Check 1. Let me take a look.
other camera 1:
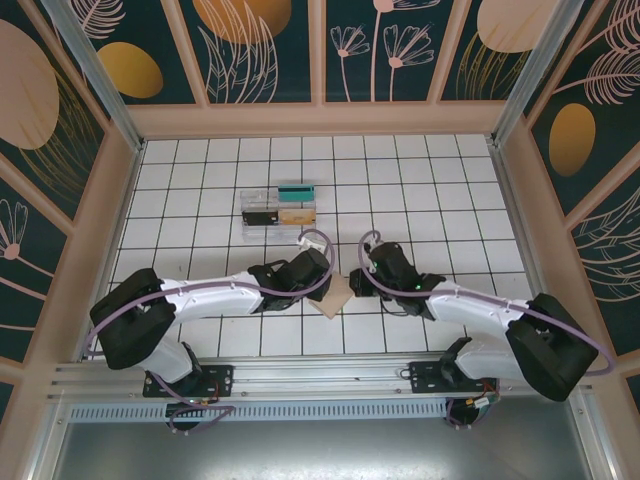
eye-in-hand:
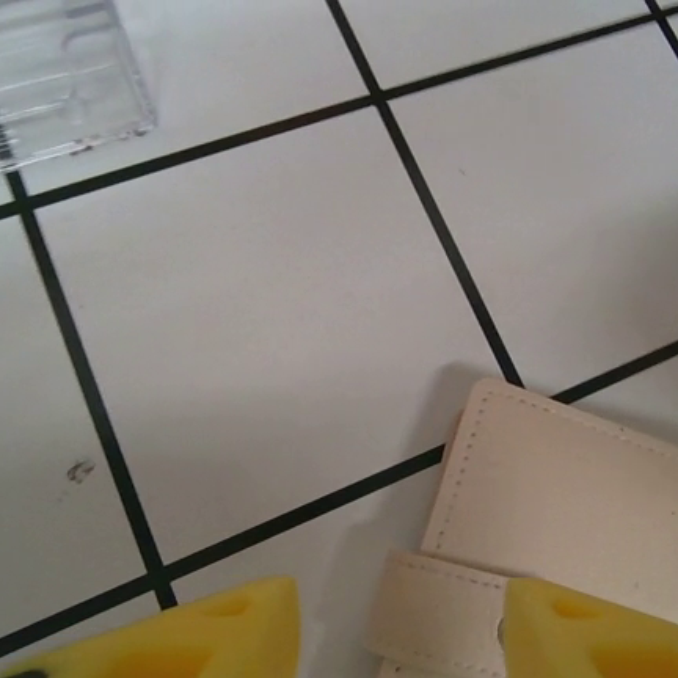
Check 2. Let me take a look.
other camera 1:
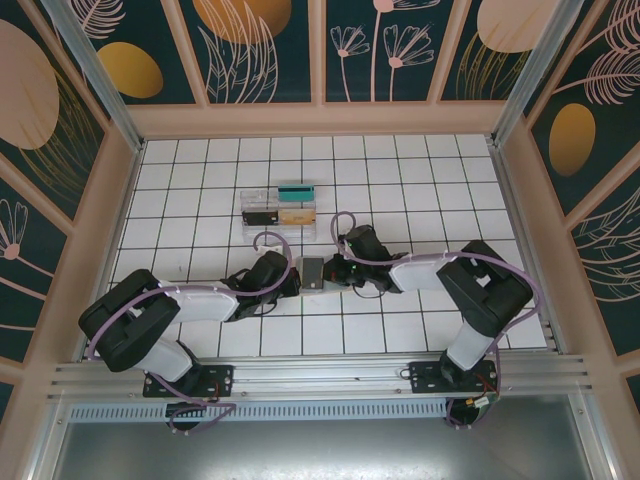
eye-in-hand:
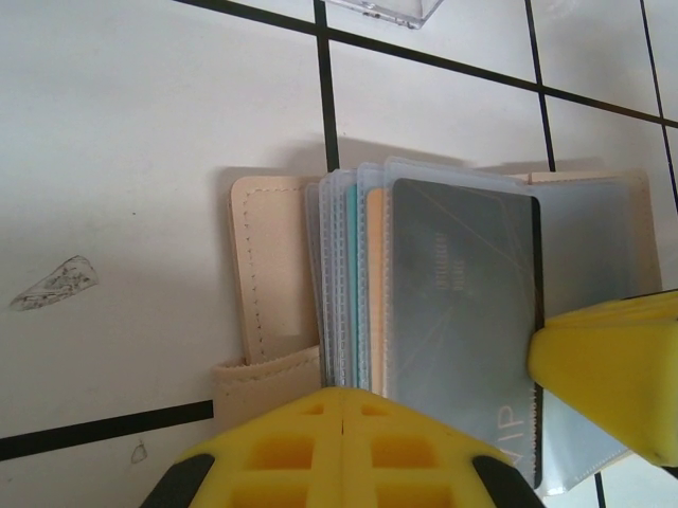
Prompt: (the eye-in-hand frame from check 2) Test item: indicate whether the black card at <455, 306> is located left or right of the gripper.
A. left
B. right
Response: B

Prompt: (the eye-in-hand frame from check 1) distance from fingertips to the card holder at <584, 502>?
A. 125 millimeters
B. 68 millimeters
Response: B

